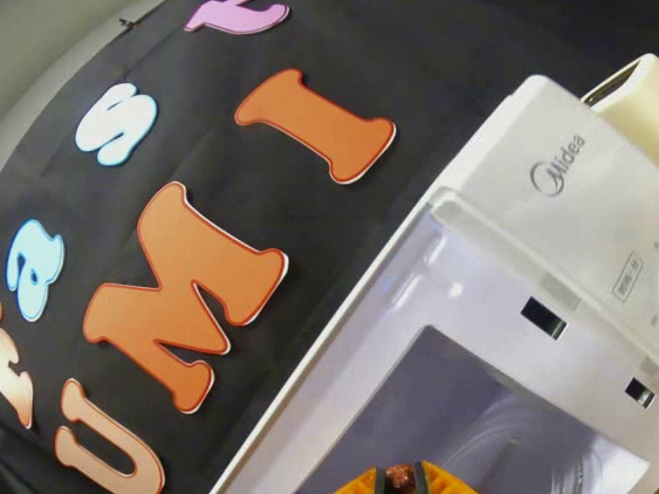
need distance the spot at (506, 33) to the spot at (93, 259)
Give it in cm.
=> The distance is about 99cm.
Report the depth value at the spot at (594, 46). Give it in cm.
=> Around 58cm.
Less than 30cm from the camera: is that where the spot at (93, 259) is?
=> no
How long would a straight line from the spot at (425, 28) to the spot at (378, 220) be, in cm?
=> Around 50cm.
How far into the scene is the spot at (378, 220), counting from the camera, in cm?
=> About 59cm from the camera.
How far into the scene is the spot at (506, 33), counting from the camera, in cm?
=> Around 64cm.
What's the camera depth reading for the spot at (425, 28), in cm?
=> Somewhere near 66cm.
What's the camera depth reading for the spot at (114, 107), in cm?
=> That's 69cm.
